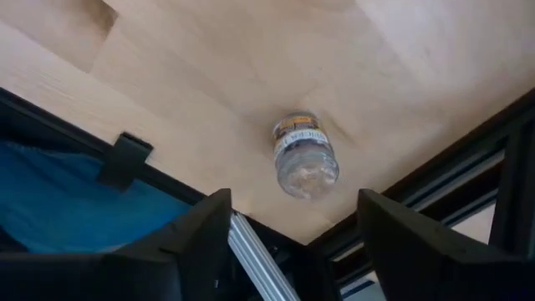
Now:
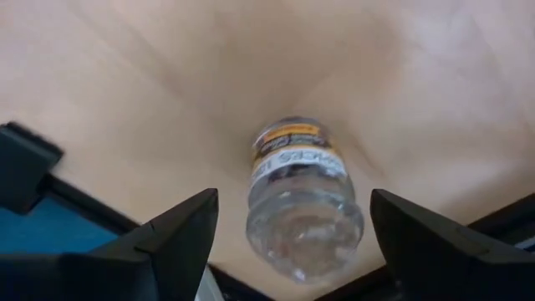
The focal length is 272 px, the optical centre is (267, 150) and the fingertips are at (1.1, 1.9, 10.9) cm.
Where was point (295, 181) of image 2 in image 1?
[300, 148]
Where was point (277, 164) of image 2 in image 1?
[290, 140]
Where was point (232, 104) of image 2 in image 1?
[259, 109]
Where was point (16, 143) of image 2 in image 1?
[127, 144]
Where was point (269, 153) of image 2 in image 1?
[284, 135]
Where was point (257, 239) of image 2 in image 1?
[283, 182]
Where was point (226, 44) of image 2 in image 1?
[254, 77]
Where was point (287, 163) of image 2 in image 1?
[295, 139]
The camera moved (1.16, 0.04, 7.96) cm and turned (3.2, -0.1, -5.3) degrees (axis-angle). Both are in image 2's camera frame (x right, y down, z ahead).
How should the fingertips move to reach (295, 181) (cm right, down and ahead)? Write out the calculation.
In image 1: (300, 148)
Lens distortion: small
Without the rotation = (300, 148) rotated by (-3.2, 0.1, 5.3) degrees = (300, 166)
Disparity in y = 166 - 181 = -15 px
Pixels from centre = 166 - 150 = 16 px
Depth = (focal length × move down - pixels from centre × move ahead) / disparity = (272 × 0.04 - 16 × 7.96) / (-15) = (10.88 - 127.36) / (-15) = -116.48 / (-15) = 7.8 cm
Right of the camera = (x - centre x) × depth / focal length = (295 - 267) × 7.8 / 272 = 0.8 cm
Down from the camera = (y - centre y) × depth / focal length = (181 - 150) × 7.8 / 272 = 0.9 cm
From the fingertips = (right, down, depth) - fingertips = (0.8, 0.9, 7.8) - (1.1, 1.9, 10.9) = (-0.3, -1.0, -3.1) cm
Between the fingers? no
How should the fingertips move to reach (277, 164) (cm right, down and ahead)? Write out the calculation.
In image 1: (290, 140)
Lens distortion: small
Without the rotation = (290, 140) rotated by (-3.2, 0.1, 5.3) degrees = (291, 157)
Disparity in x = 291 - 277 = 14 px
Pixels from centre = 291 - 267 = 24 px
Depth = (focal length × move right - pixels from centre × move ahead) / disparity = (272 × 1.16 - 24 × 7.96) / 14 = (315.52 - 191.04) / 14 = 124.48 / 14 = 8.9 cm
Right of the camera = (x - centre x) × depth / focal length = (277 - 267) × 8.9 / 272 = 0.3 cm
Down from the camera = (y - centre y) × depth / focal length = (164 - 150) × 8.9 / 272 = 0.5 cm
From the fingertips = (right, down, depth) - fingertips = (0.3, 0.5, 8.9) - (1.1, 1.9, 10.9) = (-0.8, -1.4, -2.0) cm
Between the fingers? no
